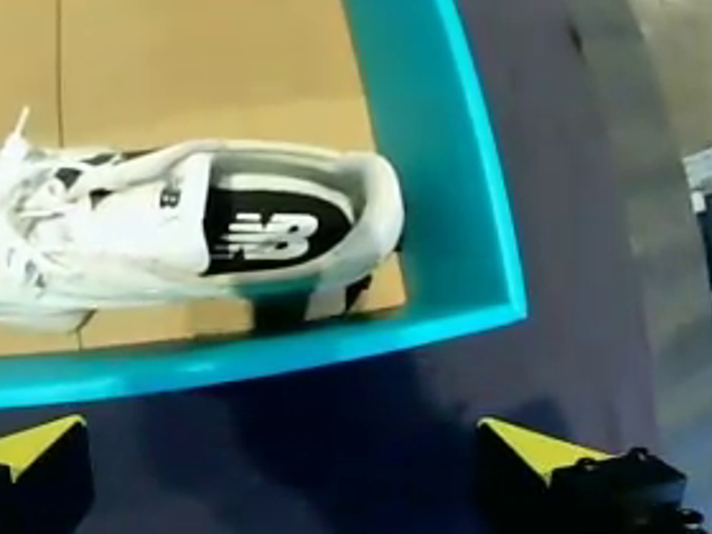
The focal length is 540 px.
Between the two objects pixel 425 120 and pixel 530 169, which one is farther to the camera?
pixel 530 169

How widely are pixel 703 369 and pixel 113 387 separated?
49.5 centimetres

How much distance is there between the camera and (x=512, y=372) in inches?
14.70

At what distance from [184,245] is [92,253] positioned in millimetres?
45

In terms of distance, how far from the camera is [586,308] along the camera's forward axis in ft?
1.292

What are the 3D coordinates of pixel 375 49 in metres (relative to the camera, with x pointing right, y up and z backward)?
(0.015, 0.139, -0.324)

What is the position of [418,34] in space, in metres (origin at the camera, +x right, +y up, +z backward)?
(0.035, 0.121, -0.262)

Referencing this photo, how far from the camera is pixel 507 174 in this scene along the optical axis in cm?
38.6

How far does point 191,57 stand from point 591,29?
1.162 feet

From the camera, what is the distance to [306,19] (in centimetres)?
35.3

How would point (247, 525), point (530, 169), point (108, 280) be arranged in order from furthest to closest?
point (530, 169) → point (247, 525) → point (108, 280)

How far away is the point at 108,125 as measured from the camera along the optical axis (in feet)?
1.035

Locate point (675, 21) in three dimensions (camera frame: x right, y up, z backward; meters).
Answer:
(1.185, 0.843, -1.535)

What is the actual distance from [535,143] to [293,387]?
25.6 centimetres

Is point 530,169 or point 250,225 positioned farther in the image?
point 530,169

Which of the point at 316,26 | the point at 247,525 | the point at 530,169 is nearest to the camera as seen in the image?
the point at 247,525

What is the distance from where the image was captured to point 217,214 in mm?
265

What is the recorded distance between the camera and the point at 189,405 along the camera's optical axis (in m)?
0.318

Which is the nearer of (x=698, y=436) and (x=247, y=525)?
(x=247, y=525)

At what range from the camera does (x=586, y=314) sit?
0.393m

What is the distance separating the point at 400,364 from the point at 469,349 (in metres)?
0.051

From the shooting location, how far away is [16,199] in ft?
0.708

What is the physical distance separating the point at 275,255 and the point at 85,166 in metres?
0.107
